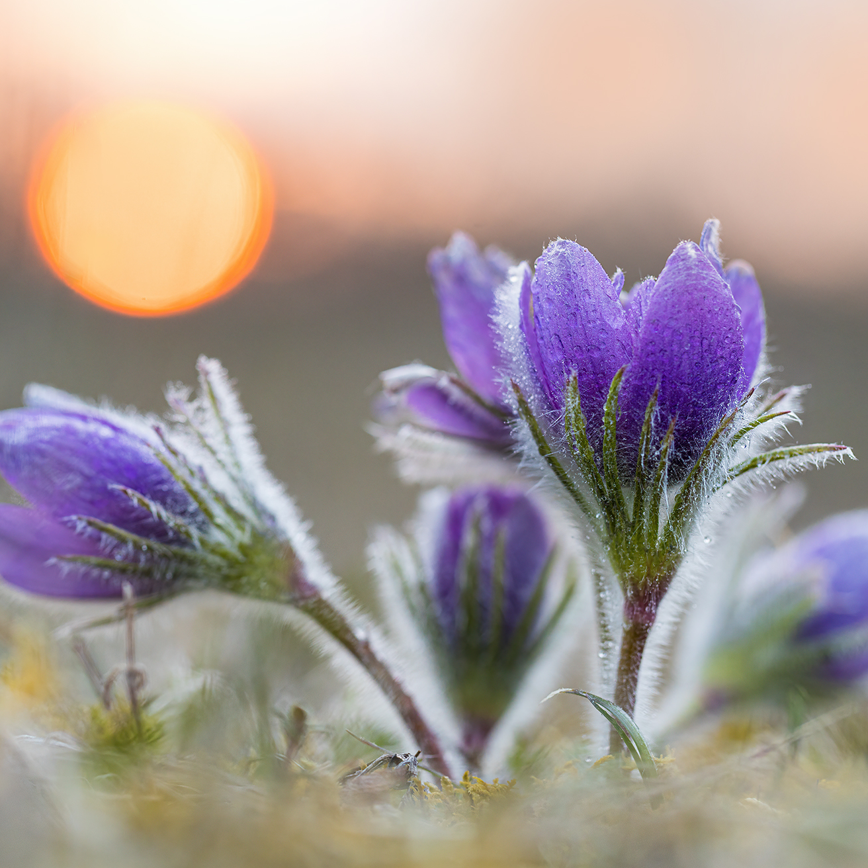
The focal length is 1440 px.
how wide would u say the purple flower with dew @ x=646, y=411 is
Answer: 0.035 metres
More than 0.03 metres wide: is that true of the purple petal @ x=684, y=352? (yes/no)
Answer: No
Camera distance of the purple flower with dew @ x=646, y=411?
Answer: 0.180 metres
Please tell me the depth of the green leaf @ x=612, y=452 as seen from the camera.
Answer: 0.181 metres
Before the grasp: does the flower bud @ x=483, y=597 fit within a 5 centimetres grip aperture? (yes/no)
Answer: Yes
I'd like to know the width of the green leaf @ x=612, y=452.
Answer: 0.002 metres
